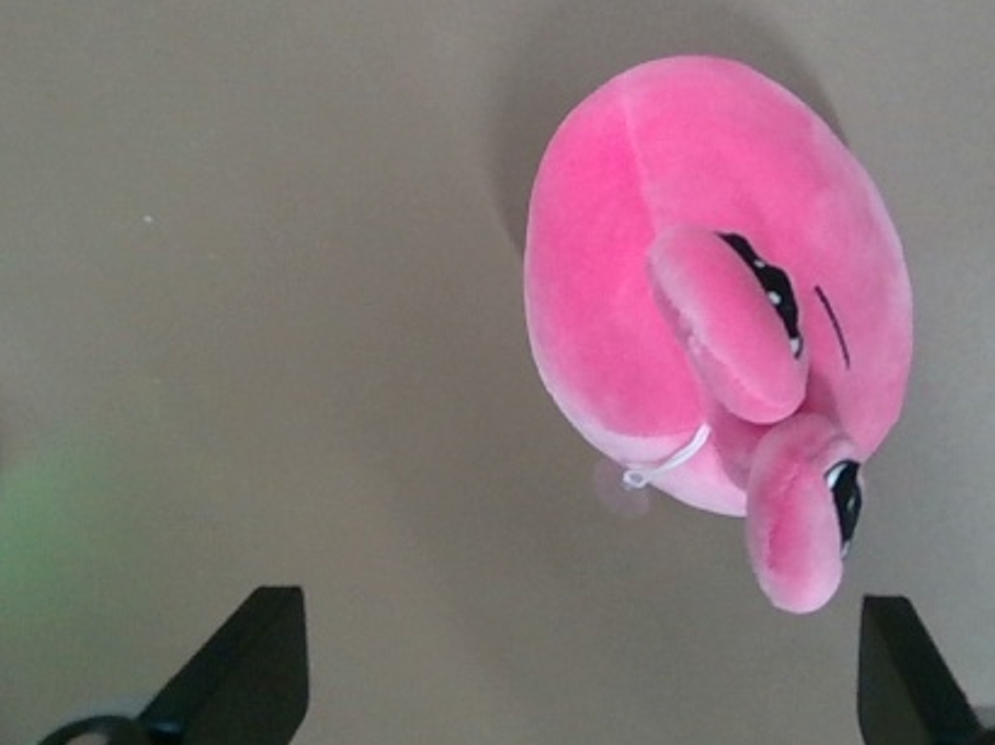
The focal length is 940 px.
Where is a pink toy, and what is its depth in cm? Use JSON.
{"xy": [719, 287], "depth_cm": 26.1}
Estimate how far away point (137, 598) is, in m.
0.570
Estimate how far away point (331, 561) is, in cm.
54.1
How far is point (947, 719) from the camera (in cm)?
11.5
